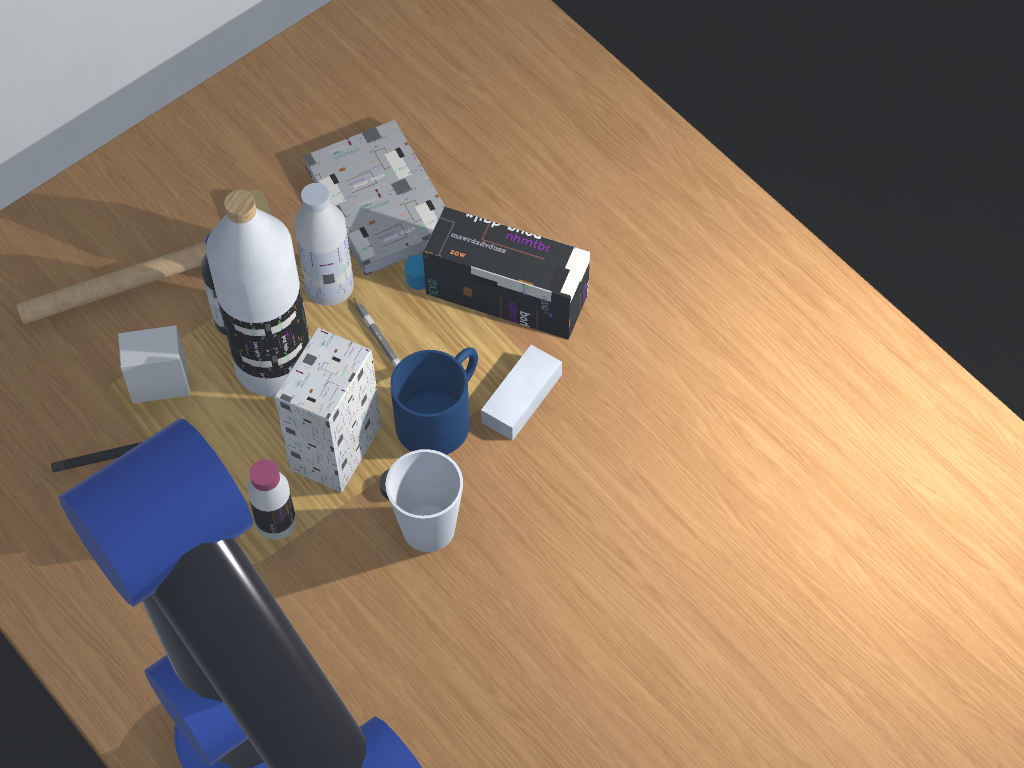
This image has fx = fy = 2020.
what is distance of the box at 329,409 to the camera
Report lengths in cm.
approximately 205 centimeters
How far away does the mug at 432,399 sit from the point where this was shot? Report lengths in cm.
approximately 224 centimeters
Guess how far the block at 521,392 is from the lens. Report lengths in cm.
approximately 222 centimeters
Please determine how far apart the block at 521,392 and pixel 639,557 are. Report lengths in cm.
approximately 23 centimeters
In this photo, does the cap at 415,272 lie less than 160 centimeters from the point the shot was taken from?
no
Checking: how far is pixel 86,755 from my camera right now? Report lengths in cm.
approximately 286 centimeters
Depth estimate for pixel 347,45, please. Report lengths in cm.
approximately 250 centimeters
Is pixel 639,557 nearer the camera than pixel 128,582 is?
no
